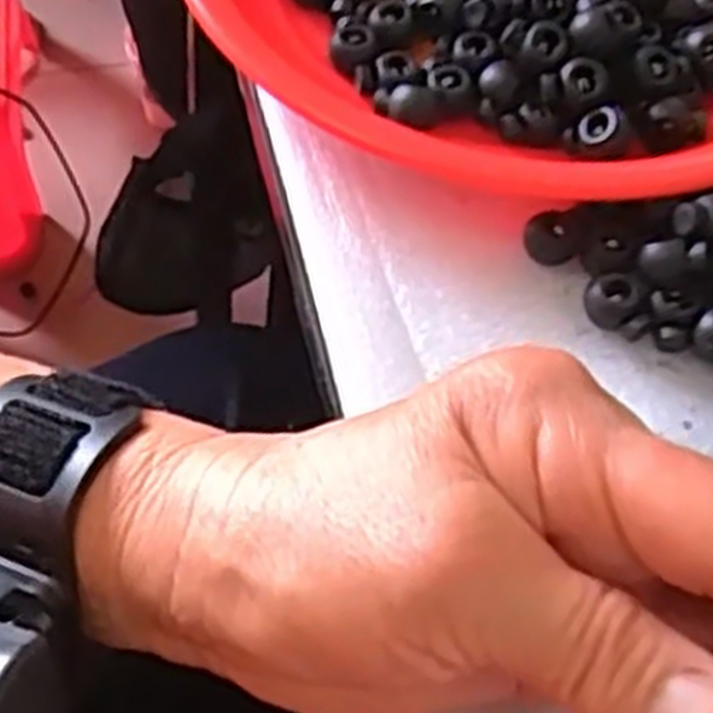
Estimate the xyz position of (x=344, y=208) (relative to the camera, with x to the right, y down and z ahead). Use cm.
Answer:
(-0.3, -4.3, 32.4)

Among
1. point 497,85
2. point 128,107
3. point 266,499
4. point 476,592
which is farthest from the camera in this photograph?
point 128,107

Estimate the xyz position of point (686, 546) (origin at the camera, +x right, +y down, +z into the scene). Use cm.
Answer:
(5.8, 3.3, 20.2)

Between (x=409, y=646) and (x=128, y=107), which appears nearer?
(x=409, y=646)

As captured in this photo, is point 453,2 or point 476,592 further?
point 453,2

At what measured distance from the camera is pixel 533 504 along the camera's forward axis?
21.0 cm

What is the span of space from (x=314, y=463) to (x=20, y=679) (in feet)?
0.227

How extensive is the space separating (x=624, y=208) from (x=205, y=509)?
152 millimetres

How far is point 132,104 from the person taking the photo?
52.54 inches

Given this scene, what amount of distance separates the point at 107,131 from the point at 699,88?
107.6cm

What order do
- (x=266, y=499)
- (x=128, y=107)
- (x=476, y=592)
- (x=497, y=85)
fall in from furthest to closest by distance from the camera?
(x=128, y=107) → (x=497, y=85) → (x=266, y=499) → (x=476, y=592)

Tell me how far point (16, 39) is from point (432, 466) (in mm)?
1294

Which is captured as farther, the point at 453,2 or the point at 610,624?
the point at 453,2

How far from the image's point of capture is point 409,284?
1.030 ft

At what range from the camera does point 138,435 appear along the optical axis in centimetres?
24.8

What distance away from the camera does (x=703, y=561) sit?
201 millimetres

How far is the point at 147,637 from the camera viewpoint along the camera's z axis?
0.819 feet

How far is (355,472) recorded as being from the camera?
0.215 metres

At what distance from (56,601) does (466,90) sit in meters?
0.189

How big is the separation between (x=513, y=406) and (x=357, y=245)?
4.56 inches

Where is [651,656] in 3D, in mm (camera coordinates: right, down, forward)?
(53, 53, 205)

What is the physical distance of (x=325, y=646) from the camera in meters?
0.213

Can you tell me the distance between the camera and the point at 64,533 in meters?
0.242
